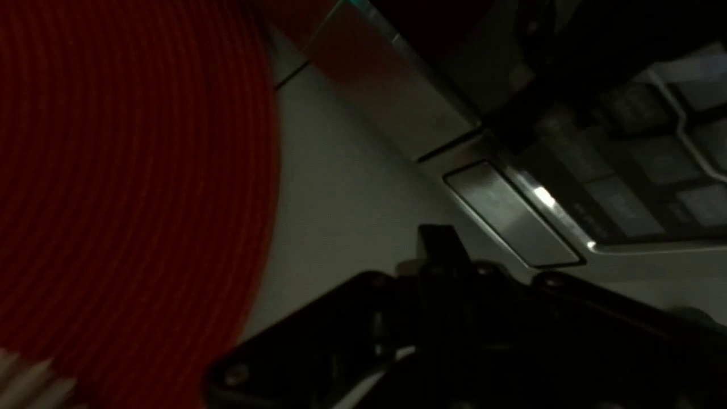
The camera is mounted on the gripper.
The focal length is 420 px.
the point at (97, 301) vs the point at (306, 178) farther = point at (306, 178)
proximity winner the point at (512, 223) vs the point at (470, 70) = point at (470, 70)
the point at (193, 296) depth from viewpoint (cm) = 15
sensor-to-point at (119, 309) distance (cm) = 14
range to the point at (245, 332) (cm) = 16
